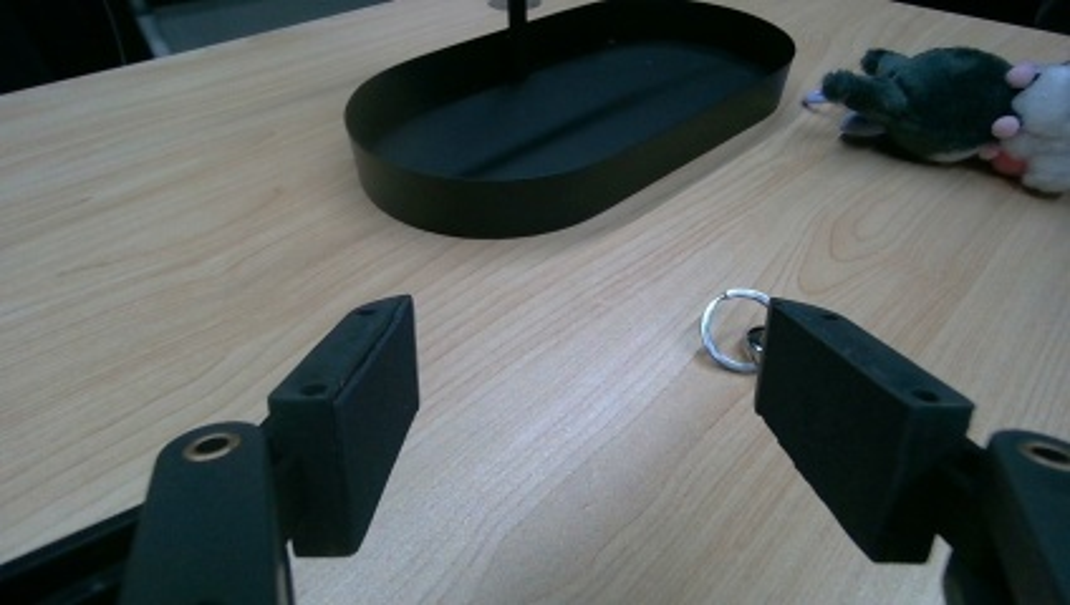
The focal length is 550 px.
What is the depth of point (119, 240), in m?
0.250
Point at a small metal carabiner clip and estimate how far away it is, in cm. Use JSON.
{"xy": [740, 366], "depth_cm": 19.1}
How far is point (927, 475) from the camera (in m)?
0.067
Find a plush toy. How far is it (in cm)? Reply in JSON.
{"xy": [927, 99], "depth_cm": 27.5}
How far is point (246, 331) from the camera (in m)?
0.209
